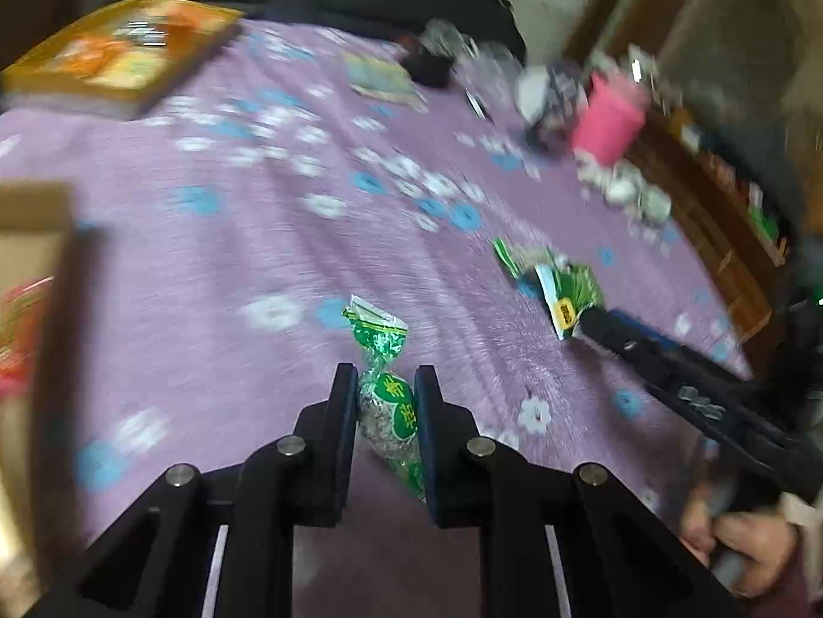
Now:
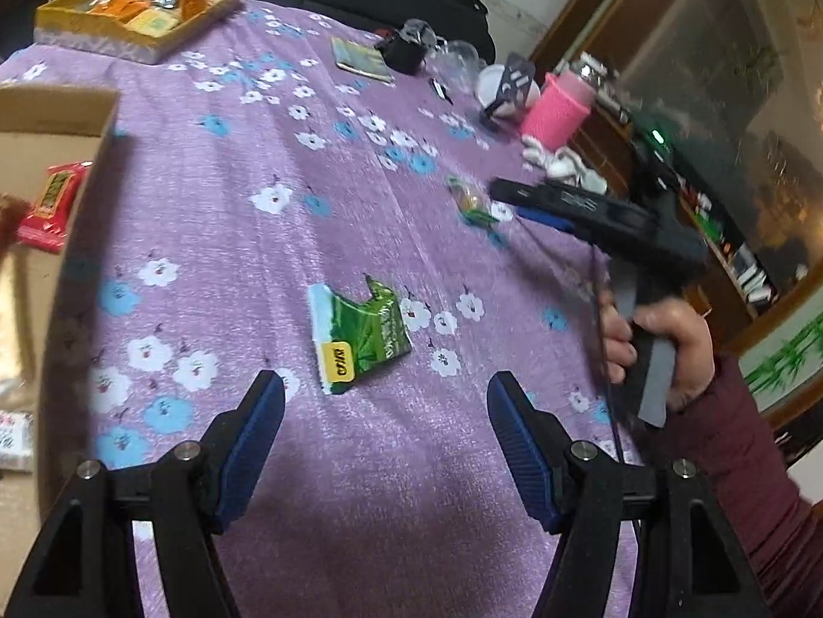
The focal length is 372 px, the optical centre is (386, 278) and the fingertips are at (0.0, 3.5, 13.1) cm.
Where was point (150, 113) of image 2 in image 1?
[125, 192]
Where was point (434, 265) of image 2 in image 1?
[492, 367]
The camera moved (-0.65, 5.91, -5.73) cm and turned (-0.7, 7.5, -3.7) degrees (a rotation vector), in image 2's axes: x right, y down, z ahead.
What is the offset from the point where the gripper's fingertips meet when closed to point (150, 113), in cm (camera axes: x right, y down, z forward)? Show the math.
Match in image 1: (125, 192)
Lens distortion: noticeable, but triangulation still works here
With the camera's turn undone = (125, 192) rotated by (0.7, -7.5, 3.7) degrees = (51, 157)
Parallax in x = 51 - 150 = -99 px
Pixels from centre = 51 - 386 = -335 px
Depth = (focal length · move right - pixels from centre · move ahead) / parallax = (372 · (-0.65) - (-335) · (-5.73)) / (-99) = (-241.8 - 1919.55) / (-99) = -2161.35 / (-99) = 21.8 cm
Right of the camera ≈ -17.7 cm
Down from the camera ≈ -12.4 cm
From the fingertips = (right, down, depth) - fingertips = (-17.7, -12.4, 21.8) - (0.0, 3.5, 13.1) = (-17.7, -15.9, 8.7) cm
Would closing now pinch that exact spot? no
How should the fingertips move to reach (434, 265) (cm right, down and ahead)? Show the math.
Match in image 1: (492, 367)
Lens distortion: small
With the camera's turn undone = (492, 367) rotated by (0.7, -7.5, 3.7) degrees = (435, 365)
Parallax in y = 365 - 265 = 100 px
Pixels from centre = 365 - 278 = 87 px
Depth = (focal length · move down - pixels from centre · move ahead) / parallax = (372 · 5.91 - 87 · (-5.73)) / 100 = (2198.52 - (-498.51)) / 100 = 2697.03 / 100 = 27.0 cm
Right of the camera = (x - centre x) · depth / focal length = (434 - 386) · 27.0 / 372 = 3.5 cm
Down from the camera = (y - centre y) · depth / focal length = (265 - 278) · 27.0 / 372 = -0.9 cm
From the fingertips = (right, down, depth) - fingertips = (3.5, -0.9, 27.0) - (0.0, 3.5, 13.1) = (3.5, -4.4, 13.9) cm
Would closing now pinch that exact spot? no
